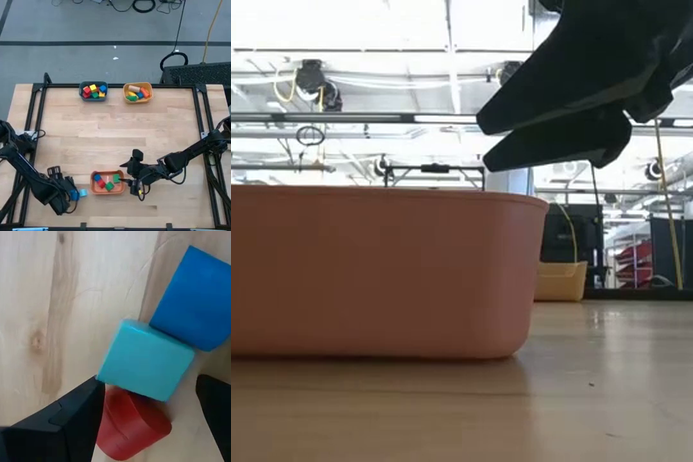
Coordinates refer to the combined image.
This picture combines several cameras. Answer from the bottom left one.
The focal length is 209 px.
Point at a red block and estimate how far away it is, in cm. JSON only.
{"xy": [129, 427], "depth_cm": 9.2}
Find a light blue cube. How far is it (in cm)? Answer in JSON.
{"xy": [145, 361], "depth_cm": 8.4}
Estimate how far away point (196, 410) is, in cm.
10.8
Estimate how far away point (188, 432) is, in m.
0.113
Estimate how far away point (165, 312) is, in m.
0.079
